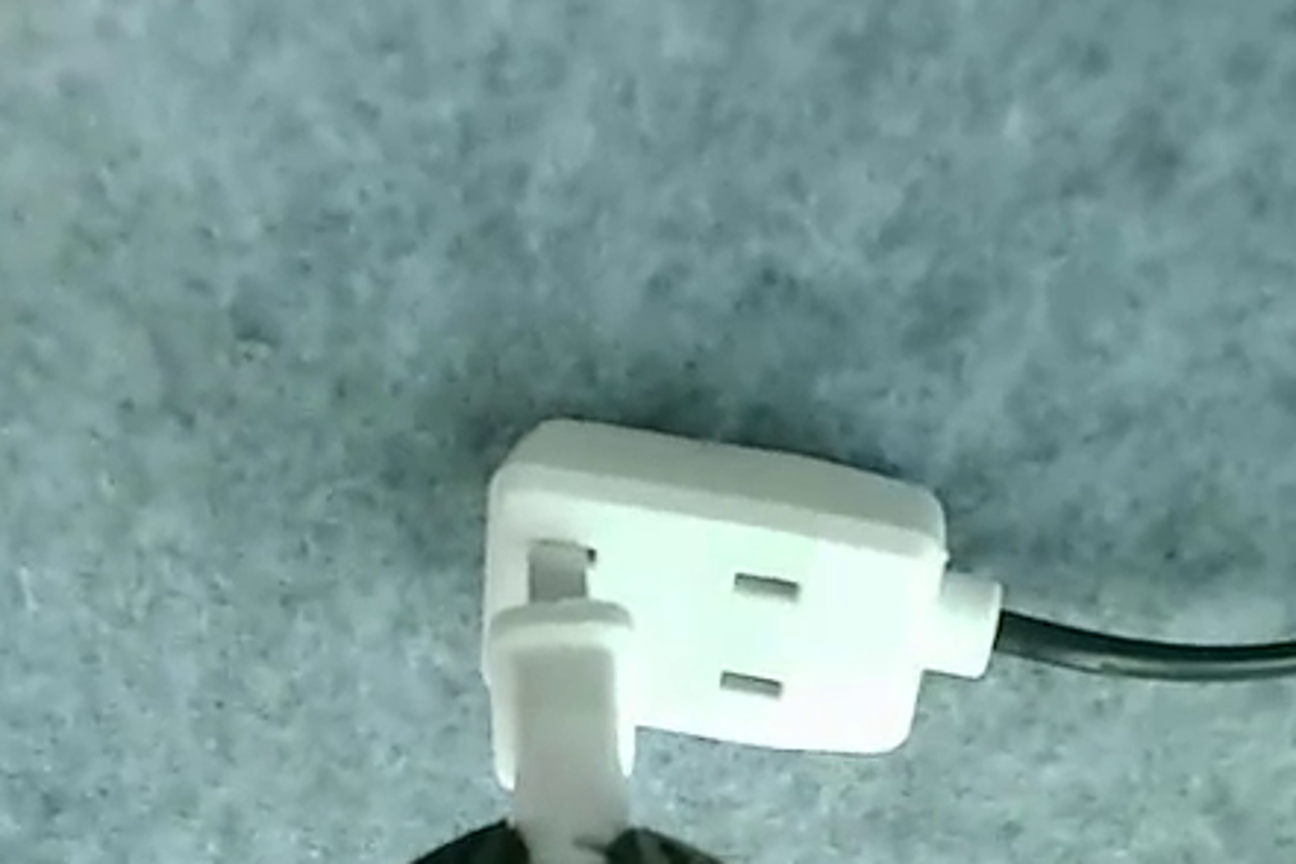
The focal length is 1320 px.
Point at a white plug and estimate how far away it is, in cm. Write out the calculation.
Position in the image: (792, 600)
Endpoints: (489, 556), (994, 636)
Span in the image = √((994 - 489)² + (636 - 556)²) = 511 px
True span ≈ 5.9 cm
Distance from the camera = focal length × true span / span in the image = 1320 × 5.9 / 511 = 15.2 cm
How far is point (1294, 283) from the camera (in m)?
0.14
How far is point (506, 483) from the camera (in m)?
0.15
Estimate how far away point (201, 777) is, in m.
0.19
